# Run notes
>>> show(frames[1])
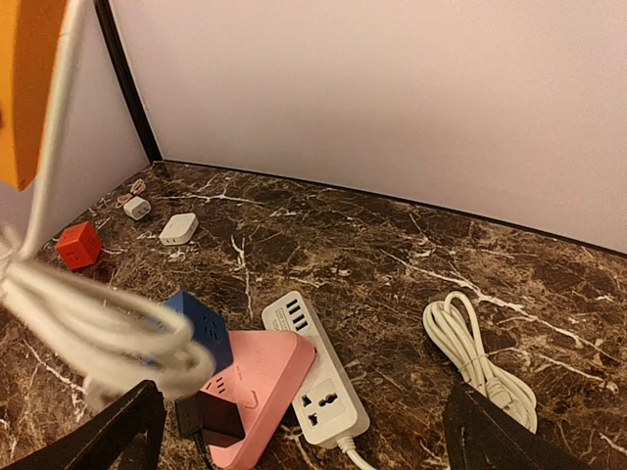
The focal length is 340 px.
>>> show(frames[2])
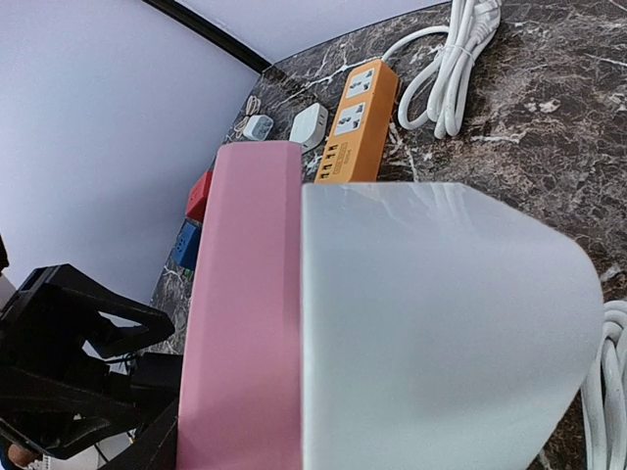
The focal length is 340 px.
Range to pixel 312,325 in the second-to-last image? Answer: The depth is 308 millimeters.
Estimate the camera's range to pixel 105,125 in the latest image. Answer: 611 millimeters.
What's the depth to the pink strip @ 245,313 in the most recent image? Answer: The pink strip @ 245,313 in the most recent image sits about 82 millimeters away.
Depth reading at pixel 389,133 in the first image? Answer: It's about 490 millimeters away.
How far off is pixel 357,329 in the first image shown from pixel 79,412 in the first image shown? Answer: Around 342 millimeters, point to point.
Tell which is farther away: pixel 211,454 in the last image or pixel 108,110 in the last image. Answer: Pixel 108,110 in the last image is the farther one.
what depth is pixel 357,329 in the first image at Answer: Close to 347 millimeters.
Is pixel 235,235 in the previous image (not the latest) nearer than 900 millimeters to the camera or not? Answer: Yep.
